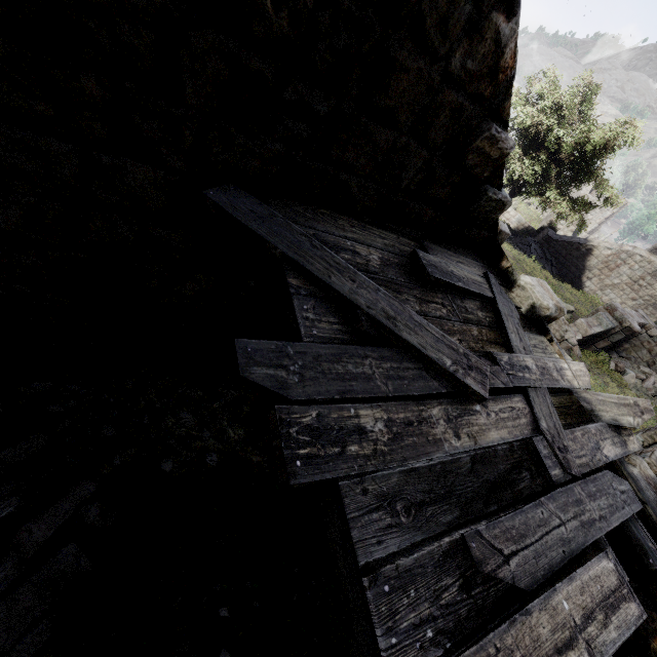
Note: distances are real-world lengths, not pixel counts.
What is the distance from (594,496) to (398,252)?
2.77 meters

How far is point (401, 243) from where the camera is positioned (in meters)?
3.65

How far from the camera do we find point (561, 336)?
12.4 meters

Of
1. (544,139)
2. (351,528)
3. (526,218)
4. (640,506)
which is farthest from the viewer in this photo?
(526,218)

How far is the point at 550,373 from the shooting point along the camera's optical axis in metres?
3.62

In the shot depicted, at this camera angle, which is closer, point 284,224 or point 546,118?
point 284,224

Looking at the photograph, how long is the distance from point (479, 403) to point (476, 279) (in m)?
2.07

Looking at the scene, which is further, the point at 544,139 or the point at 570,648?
the point at 544,139

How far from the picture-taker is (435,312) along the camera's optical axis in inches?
125

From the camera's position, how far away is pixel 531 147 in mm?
20062

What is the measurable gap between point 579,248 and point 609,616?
31686mm

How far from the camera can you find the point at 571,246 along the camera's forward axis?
26.6 metres

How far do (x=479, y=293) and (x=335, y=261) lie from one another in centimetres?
213

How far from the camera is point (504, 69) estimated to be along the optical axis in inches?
104

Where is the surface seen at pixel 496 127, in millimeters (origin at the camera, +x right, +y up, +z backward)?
(1570, 1877, -3072)

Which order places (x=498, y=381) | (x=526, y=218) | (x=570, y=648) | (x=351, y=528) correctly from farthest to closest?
(x=526, y=218)
(x=498, y=381)
(x=570, y=648)
(x=351, y=528)

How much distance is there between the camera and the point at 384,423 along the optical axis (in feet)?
6.54

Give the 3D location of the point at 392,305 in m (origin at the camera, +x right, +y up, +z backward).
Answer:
(0.50, 0.18, -2.57)

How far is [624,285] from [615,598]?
3247cm

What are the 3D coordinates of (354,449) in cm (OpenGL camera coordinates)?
(14, -65, -178)

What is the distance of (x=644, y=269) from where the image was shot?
81.4ft

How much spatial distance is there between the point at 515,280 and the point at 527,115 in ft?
65.8

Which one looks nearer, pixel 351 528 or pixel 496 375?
pixel 351 528
